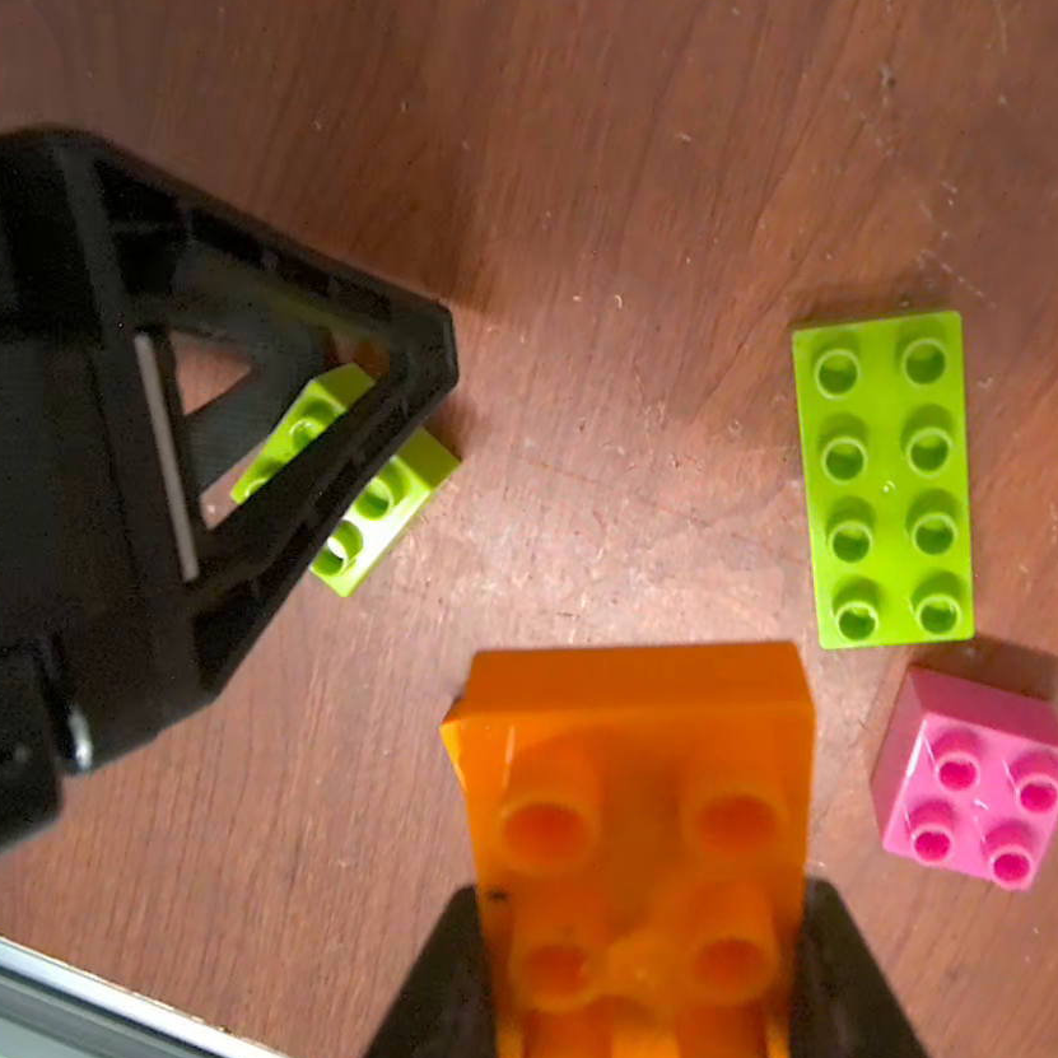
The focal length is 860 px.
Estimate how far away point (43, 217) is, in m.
0.105
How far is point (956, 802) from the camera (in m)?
0.173
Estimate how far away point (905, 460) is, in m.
0.166
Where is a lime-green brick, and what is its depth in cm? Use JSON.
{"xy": [877, 372], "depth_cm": 16.3}
